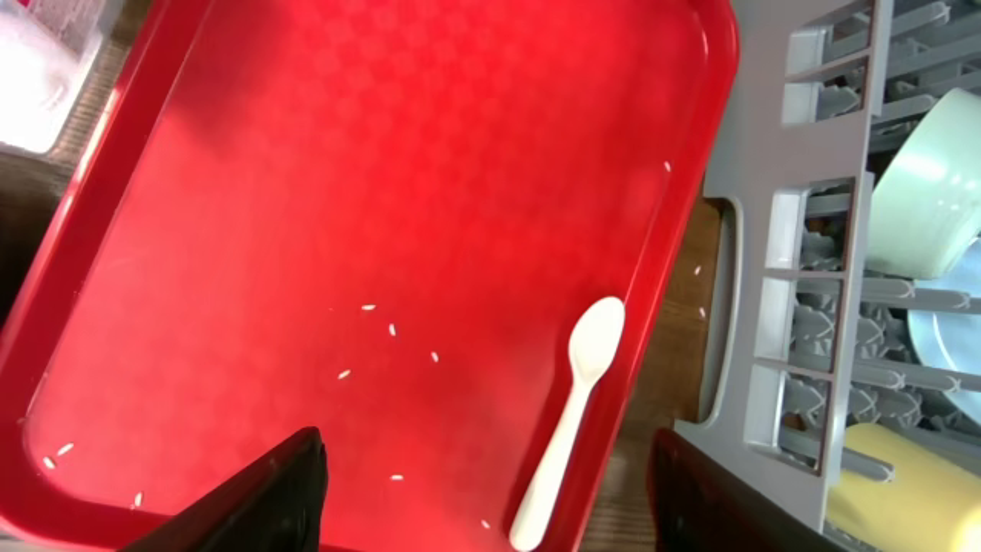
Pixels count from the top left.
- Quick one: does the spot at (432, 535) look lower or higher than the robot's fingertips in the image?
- In the image, the spot at (432, 535) appears lower than the robot's fingertips.
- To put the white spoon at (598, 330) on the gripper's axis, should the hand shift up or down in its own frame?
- In the gripper's own frame, the vertical direction toward the white spoon at (598, 330) is down.
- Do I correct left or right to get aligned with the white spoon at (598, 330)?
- right
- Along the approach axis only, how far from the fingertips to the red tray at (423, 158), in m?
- Estimated 0.200 m.
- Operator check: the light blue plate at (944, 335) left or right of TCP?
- Right!
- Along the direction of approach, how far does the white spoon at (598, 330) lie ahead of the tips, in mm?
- Around 185 mm to go.
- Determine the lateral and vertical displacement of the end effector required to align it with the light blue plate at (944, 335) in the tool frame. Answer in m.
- Move the gripper 0.340 m to the right and 0.129 m down.
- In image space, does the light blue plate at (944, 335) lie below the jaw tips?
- Nope.
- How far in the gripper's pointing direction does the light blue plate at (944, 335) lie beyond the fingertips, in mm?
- I'd say 242 mm.
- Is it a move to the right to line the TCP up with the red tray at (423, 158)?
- nope
